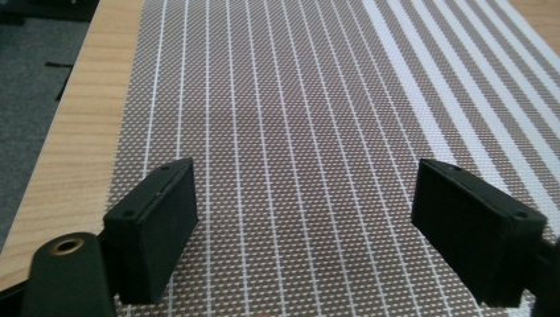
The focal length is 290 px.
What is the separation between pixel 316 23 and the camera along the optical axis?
0.19 m

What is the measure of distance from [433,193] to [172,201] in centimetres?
7.6

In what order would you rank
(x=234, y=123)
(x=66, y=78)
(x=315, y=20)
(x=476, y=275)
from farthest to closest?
1. (x=66, y=78)
2. (x=315, y=20)
3. (x=234, y=123)
4. (x=476, y=275)

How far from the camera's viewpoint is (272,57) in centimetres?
16.8

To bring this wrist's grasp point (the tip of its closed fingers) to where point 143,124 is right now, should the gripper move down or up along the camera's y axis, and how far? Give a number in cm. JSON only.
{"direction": "up", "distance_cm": 2.3}

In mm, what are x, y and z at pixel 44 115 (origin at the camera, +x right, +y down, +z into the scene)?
(-701, -128, 844)

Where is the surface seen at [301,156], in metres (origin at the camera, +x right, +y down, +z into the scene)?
(0.010, -0.001, 0.135)

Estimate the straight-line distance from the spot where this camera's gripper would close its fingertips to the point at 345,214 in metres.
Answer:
0.03

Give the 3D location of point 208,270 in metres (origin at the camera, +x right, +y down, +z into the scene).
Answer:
(-0.026, 0.040, 0.104)

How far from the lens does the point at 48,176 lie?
0.11 metres

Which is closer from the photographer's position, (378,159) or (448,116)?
(378,159)

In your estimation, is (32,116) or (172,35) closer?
(172,35)

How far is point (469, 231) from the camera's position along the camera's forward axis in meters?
0.07

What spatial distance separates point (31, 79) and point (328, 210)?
115.4 centimetres

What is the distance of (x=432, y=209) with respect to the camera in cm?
8.7

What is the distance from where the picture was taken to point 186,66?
0.15 m

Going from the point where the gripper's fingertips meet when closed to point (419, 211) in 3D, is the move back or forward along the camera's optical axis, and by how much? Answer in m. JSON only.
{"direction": "back", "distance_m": 0.020}

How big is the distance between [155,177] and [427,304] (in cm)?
10.9

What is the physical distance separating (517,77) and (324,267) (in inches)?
7.81

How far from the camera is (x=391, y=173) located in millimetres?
139

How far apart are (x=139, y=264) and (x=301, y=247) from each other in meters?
0.07

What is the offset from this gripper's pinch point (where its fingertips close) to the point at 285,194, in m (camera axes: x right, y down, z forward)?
(-0.007, 0.008, 0.011)

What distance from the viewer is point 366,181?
13.4 cm

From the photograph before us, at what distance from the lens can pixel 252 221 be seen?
11.6 cm

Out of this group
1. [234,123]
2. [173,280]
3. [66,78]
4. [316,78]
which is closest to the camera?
[173,280]

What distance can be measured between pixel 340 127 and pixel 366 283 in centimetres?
7.5

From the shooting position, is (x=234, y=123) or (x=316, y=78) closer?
(x=234, y=123)
